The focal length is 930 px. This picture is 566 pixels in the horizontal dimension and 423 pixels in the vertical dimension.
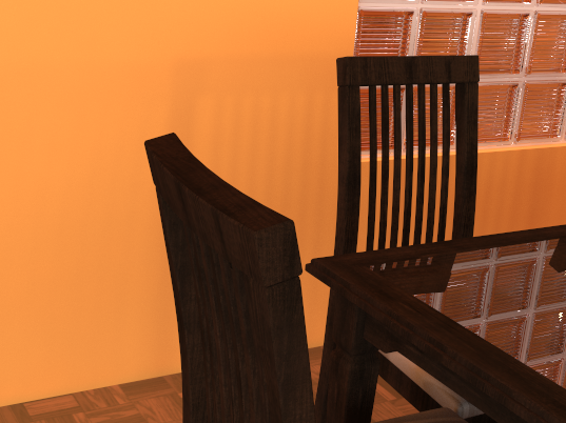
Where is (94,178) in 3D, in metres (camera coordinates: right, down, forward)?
(-0.38, -0.07, 1.88)

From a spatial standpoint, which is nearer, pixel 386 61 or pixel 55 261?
pixel 386 61

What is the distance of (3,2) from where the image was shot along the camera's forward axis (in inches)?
66.8

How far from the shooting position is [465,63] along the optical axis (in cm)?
163

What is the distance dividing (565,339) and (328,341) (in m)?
0.61

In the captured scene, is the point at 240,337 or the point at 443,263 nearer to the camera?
the point at 240,337

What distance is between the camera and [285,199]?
213 cm

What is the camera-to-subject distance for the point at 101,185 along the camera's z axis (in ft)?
6.22

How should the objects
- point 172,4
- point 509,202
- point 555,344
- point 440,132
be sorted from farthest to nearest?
point 509,202 → point 440,132 → point 172,4 → point 555,344

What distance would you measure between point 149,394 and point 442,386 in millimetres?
896

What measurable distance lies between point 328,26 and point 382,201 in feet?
1.96

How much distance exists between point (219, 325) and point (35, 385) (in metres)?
1.20

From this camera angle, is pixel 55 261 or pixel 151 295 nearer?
pixel 55 261

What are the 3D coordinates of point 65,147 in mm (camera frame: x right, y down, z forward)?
(-424, -124, 1835)

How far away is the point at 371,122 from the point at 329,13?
557mm

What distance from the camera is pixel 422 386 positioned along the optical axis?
4.41 ft

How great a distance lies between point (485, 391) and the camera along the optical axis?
968 millimetres

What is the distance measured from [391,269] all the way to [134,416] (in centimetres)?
90

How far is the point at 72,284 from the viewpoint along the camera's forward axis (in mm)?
1928

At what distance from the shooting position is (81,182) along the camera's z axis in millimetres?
1872

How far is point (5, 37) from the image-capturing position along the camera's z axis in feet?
5.63

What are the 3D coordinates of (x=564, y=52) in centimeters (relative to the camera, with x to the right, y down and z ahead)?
(73, -41, 245)

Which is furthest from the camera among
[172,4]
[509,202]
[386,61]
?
[509,202]
